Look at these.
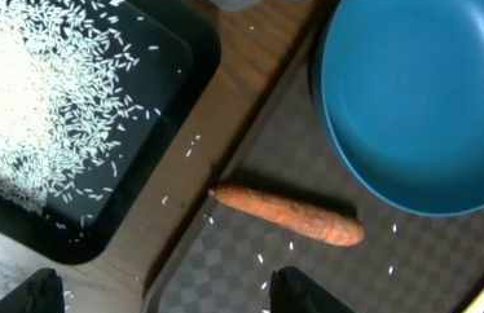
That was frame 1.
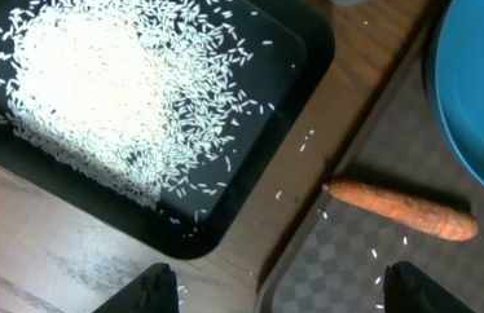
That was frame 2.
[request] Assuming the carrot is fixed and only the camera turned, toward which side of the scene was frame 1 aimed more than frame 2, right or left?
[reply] right
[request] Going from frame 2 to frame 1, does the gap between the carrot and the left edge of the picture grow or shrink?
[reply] shrink
